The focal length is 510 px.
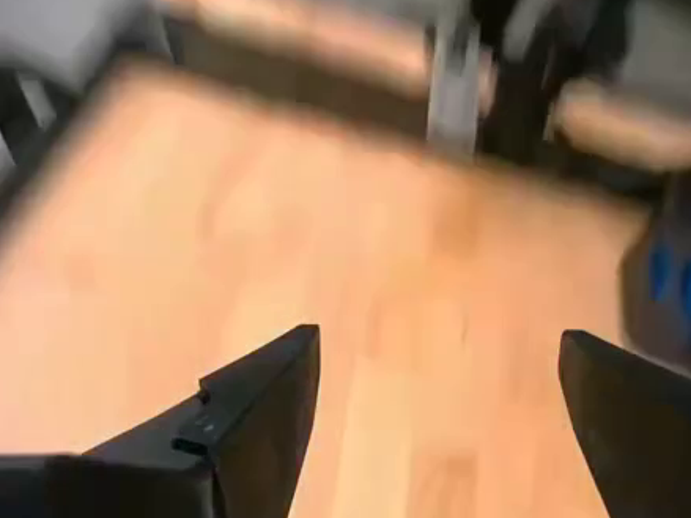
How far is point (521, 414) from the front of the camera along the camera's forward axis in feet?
1.193

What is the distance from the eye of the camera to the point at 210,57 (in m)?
0.500

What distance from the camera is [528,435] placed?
1.167 feet

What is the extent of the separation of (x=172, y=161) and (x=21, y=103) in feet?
0.385

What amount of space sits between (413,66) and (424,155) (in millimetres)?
134

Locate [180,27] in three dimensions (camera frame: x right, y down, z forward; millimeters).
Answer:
(-157, -222, 508)

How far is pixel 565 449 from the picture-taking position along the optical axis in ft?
1.163

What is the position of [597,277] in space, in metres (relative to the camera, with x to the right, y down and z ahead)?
(0.234, 0.018, 0.451)

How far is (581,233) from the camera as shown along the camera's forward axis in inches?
18.80

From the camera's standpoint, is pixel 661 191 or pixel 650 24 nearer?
pixel 650 24

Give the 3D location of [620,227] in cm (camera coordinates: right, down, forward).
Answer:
(28.2, -3.2, 49.3)

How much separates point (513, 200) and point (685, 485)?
44.3cm

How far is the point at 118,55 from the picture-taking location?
46.9cm

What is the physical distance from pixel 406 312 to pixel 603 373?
1.014 ft

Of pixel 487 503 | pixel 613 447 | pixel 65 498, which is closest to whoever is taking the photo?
pixel 65 498

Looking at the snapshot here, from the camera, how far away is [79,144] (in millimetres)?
424

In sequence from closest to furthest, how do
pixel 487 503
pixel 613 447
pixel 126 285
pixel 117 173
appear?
1. pixel 613 447
2. pixel 487 503
3. pixel 126 285
4. pixel 117 173

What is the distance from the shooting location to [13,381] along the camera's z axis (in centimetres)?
31.9

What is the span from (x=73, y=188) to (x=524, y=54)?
0.382m

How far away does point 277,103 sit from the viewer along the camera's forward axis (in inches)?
19.35

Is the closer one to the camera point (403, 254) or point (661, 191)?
point (403, 254)

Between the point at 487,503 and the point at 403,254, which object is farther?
the point at 403,254

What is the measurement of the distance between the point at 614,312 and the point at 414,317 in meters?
0.190
